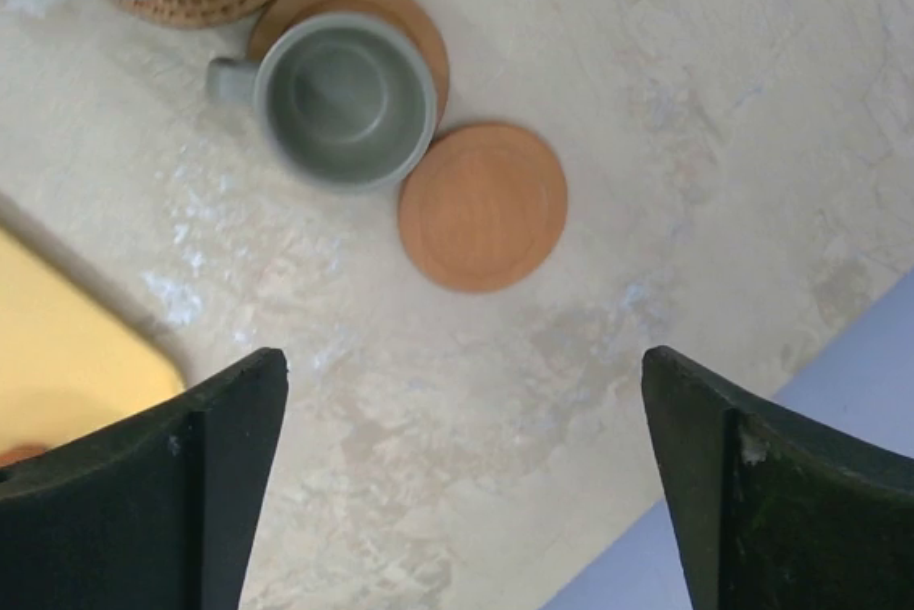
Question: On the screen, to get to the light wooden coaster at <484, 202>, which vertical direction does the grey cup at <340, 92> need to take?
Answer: down

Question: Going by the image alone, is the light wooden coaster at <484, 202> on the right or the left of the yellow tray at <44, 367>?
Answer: right

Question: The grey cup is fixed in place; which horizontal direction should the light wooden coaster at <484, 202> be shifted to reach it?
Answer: left

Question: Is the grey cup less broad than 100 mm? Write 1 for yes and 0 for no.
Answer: 1

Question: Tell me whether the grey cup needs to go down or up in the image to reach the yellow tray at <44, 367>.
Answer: down

